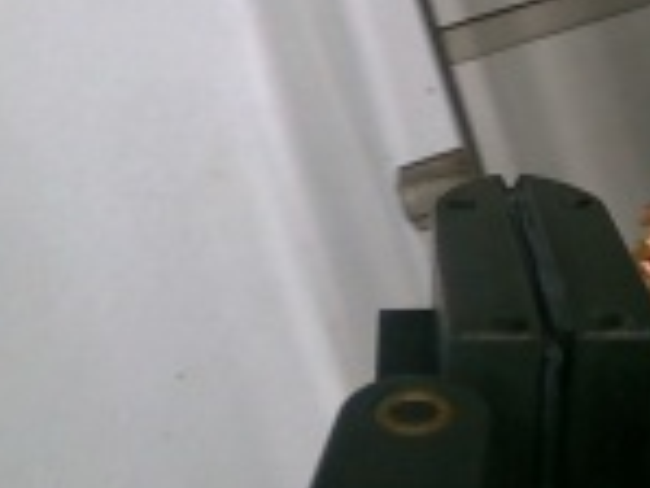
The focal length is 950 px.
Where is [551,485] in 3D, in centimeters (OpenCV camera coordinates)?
(1.9, 2.0, 7.8)

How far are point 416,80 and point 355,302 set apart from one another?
0.153 ft

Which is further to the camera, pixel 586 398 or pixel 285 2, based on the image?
pixel 285 2

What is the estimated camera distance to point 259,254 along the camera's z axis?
19.1 centimetres

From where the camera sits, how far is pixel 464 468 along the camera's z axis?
6.4 centimetres

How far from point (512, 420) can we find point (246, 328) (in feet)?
0.381

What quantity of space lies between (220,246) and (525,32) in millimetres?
76

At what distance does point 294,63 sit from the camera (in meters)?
0.195

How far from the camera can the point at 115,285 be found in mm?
193

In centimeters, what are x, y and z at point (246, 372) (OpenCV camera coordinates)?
(-1.5, 2.5, 18.8)

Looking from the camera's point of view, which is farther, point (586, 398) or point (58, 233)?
point (58, 233)

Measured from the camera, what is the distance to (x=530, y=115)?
0.188 metres

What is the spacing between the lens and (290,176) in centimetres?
19.2

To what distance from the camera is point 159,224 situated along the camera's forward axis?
194 mm

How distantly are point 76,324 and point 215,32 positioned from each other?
2.55 inches

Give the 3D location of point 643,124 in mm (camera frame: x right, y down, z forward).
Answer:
(65, -24, 185)

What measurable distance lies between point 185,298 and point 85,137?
1.54 inches

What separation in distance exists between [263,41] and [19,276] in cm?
6.7

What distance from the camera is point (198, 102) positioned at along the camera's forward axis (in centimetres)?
19.6

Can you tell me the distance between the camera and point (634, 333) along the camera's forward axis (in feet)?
0.246

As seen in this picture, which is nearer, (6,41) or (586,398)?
(586,398)
